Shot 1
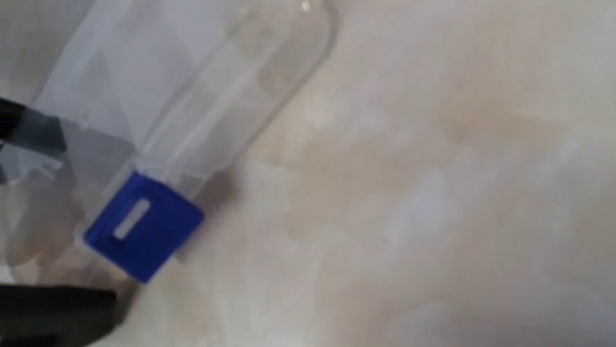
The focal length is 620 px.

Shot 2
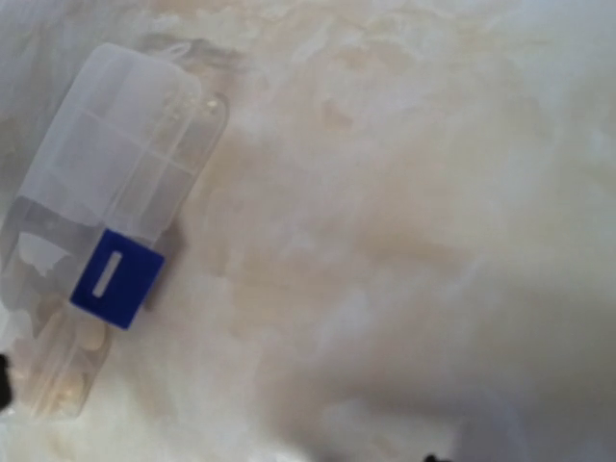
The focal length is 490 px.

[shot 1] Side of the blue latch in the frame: left.
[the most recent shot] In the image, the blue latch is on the left.
